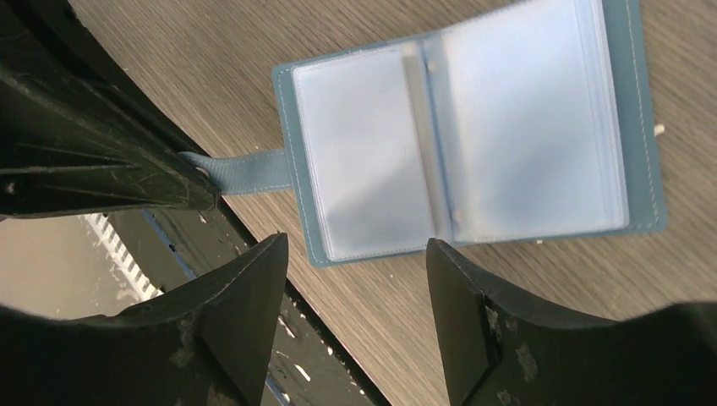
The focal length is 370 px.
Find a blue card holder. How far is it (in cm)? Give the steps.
Position in the image: (469, 139)
Edges: (187, 158), (651, 109)
Size in the image = sqrt((651 - 187)**2 + (158 - 109)**2) = 467 px
Actual size ~ 19.0 cm
Distance from the camera = focal length * actual size / size in the image = 370 * 19.0 / 467 = 15.1 cm
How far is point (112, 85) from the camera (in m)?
0.135
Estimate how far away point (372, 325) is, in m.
0.213
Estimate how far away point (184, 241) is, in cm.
27.3
